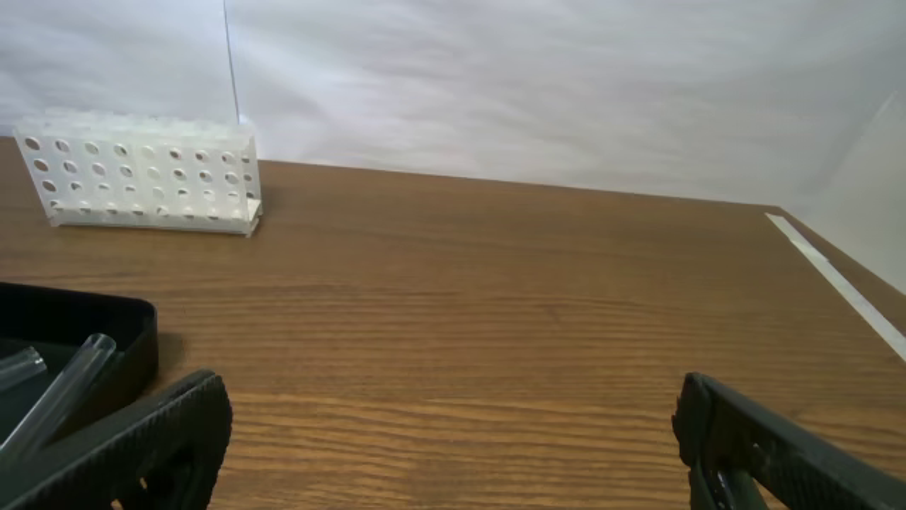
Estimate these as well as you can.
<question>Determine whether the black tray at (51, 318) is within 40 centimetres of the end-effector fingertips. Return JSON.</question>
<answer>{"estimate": true}</answer>
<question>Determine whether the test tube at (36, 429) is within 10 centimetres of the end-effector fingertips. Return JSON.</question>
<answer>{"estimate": false}</answer>
